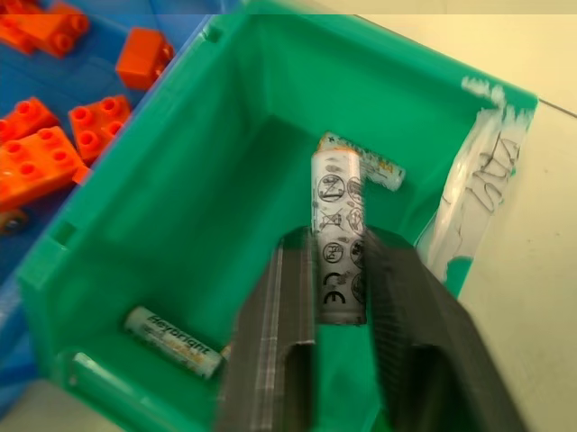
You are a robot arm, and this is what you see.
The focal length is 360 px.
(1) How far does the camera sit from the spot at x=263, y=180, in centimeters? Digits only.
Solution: 20.1
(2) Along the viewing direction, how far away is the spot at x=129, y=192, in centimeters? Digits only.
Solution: 12.8
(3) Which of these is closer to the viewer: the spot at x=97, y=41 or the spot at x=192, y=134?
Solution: spot at x=192, y=134
